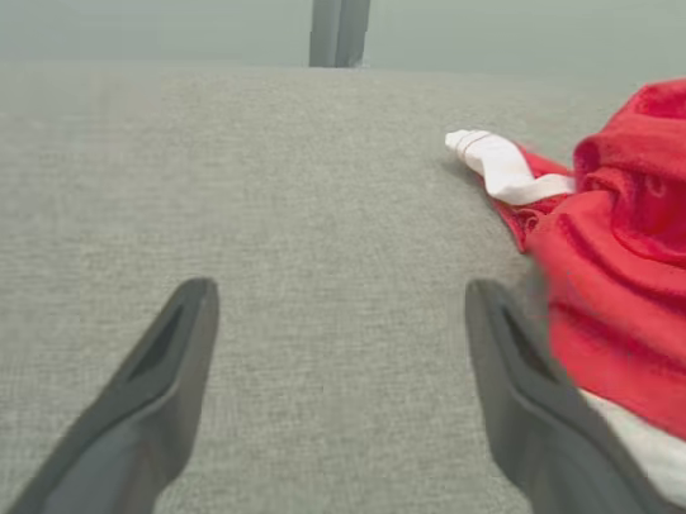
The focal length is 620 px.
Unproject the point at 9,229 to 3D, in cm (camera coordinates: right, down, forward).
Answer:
(-12.7, -1.0, 23.5)

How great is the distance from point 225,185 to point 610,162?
0.157 m

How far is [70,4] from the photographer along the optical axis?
2.065 ft

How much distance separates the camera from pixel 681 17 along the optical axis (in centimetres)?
84.1

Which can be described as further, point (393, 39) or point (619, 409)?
point (393, 39)

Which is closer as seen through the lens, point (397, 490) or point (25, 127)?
point (397, 490)

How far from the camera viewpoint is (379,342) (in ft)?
0.710

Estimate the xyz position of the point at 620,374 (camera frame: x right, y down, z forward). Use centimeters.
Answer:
(8.5, 3.7, 19.5)

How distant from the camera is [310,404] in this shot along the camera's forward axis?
0.635 feet

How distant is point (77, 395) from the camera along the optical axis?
184mm

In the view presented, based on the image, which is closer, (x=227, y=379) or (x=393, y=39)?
(x=227, y=379)

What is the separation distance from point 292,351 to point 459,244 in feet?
0.305

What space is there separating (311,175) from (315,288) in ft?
0.254

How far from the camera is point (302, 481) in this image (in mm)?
174

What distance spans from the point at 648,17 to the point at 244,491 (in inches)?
34.28

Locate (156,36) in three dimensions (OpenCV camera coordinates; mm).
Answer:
(-202, -239, 678)

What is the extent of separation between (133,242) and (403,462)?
0.130 meters

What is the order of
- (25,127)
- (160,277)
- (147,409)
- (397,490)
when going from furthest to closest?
(25,127)
(160,277)
(397,490)
(147,409)

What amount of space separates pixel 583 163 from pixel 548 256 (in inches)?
2.26

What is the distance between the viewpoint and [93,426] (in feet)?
0.252

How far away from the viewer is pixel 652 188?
0.747 ft

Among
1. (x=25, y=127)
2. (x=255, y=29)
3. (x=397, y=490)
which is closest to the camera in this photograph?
(x=397, y=490)

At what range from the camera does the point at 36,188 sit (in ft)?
0.849
